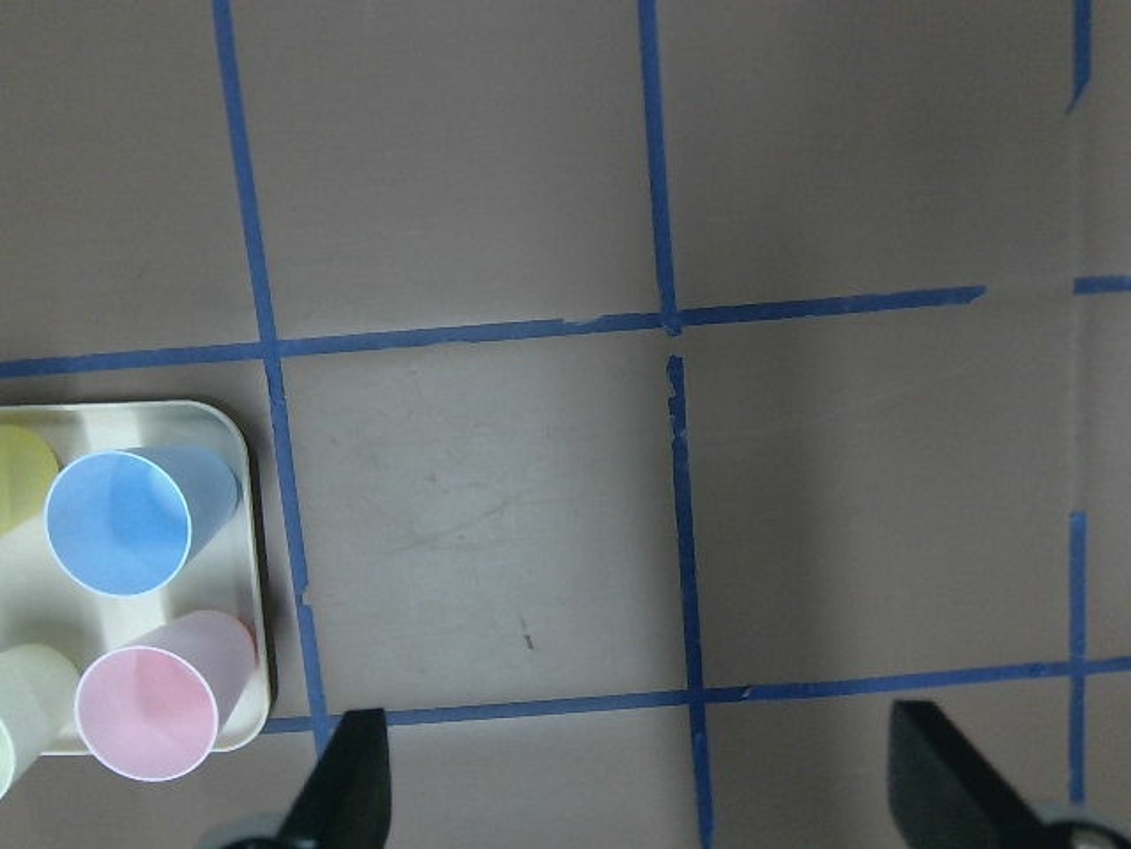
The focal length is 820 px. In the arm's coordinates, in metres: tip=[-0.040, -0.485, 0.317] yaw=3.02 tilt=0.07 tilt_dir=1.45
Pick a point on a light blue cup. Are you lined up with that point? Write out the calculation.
Light blue cup: at (131, 513)
Spot straight below the gripper: (591, 429)
Gap right in the picture ≈ -0.247 m
Gap up in the picture ≈ -0.036 m
Picture right, in the arm's axes = (cos(yaw), sin(yaw)) = (cos(3.02), sin(3.02)) = (-0.993, 0.121)
Picture up, in the arm's axes = (-sin(yaw), cos(yaw)) = (-0.121, -0.993)
Move = gap right × picture right + gap up × picture up = -0.247 × (-0.993, 0.121) + (-0.036) × (-0.121, -0.993) = (0.250, 0.006) m
Target = tip + move = (-0.040, -0.485) + (0.250, 0.006) = (0.210, -0.479) m
Length of the move = √(0.250² + 0.006²) = 0.250 m
Lined up (within 0.02 m)? 0.250 ≥ 0.02, so no
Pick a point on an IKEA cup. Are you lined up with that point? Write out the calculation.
IKEA cup: at (154, 699)
Spot straight below the gripper: (591, 429)
Gap right in the picture ≈ -0.244 m
Gap up in the picture ≈ -0.143 m
Picture right, in the arm's axes = (cos(yaw), sin(yaw)) = (cos(3.02), sin(3.02)) = (-0.993, 0.121)
Picture up, in the arm's axes = (-sin(yaw), cos(yaw)) = (-0.121, -0.993)
Move = gap right × picture right + gap up × picture up = -0.244 × (-0.993, 0.121) + (-0.143) × (-0.121, -0.993) = (0.260, 0.112) m
Target = tip + move = (-0.040, -0.485) + (0.260, 0.112) = (0.220, -0.373) m
Length of the move = √(0.260² + 0.112²) = 0.283 m
Lined up (within 0.02 m)? 0.283 ≥ 0.02, so no
